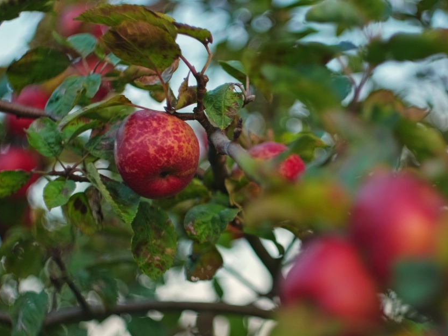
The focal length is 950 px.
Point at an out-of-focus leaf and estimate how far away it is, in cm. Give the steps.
Pixel: (153, 241)
Opposite edges: (147, 203), (157, 278)
Span in the image = sqrt((157 - 147)**2 + (278 - 203)**2) = 76 px
True span ~ 6.5 cm
Depth = focal length * true span / span in the image = 950 * 6.5 / 76 = 81.2 cm
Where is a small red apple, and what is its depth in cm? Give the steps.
Pixel: (396, 221)
Opposite edges: (375, 273), (414, 176)
Span in the image = sqrt((414 - 375)**2 + (273 - 176)**2) = 105 px
True span ~ 5.8 cm
Depth = focal length * true span / span in the image = 950 * 5.8 / 105 = 52.5 cm
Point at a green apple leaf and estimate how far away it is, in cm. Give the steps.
Pixel: (142, 45)
Opposite edges: (104, 34), (179, 56)
Span in the image = sqrt((179 - 104)**2 + (56 - 34)**2) = 78 px
True span ~ 6.0 cm
Depth = focal length * true span / span in the image = 950 * 6.0 / 78 = 73.1 cm
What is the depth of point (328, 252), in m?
0.528
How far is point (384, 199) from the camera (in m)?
0.525
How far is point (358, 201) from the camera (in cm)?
53.1
